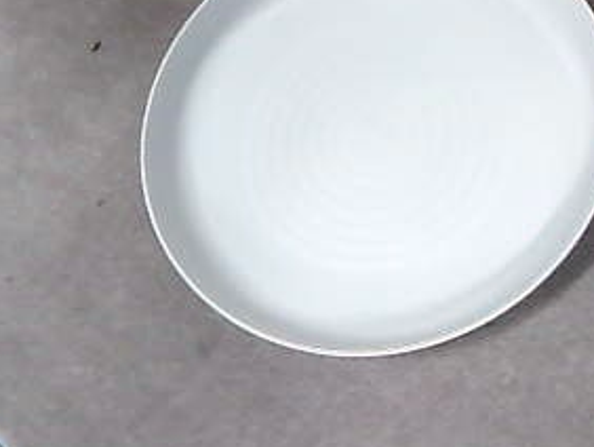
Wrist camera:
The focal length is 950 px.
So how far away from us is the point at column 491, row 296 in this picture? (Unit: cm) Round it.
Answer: 33 centimeters
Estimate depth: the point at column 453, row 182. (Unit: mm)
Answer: 360 millimeters
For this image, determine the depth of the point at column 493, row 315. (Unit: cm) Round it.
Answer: 32 centimeters
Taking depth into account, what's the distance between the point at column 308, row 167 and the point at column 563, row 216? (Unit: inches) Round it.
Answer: 4 inches
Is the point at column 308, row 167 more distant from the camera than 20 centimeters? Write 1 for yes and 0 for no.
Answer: 1
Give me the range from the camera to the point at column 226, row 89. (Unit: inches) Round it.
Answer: 16 inches
